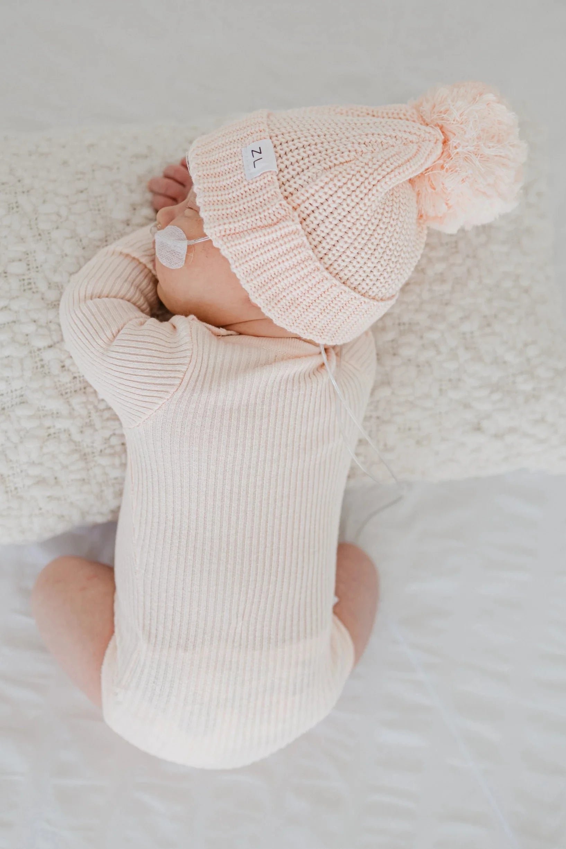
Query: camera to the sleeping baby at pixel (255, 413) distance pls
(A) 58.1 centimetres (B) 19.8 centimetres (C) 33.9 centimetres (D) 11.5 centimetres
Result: A
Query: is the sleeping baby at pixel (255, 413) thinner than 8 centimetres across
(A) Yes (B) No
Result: B
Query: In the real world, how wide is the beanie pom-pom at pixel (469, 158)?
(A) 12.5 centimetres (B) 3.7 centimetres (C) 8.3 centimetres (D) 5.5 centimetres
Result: C
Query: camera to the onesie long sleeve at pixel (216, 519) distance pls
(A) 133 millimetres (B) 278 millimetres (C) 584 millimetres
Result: C
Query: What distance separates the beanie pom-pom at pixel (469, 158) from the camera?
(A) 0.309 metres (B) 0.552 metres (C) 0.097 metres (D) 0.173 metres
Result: B
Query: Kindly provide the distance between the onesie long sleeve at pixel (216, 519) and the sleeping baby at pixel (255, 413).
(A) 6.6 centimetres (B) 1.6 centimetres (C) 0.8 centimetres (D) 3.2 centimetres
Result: A
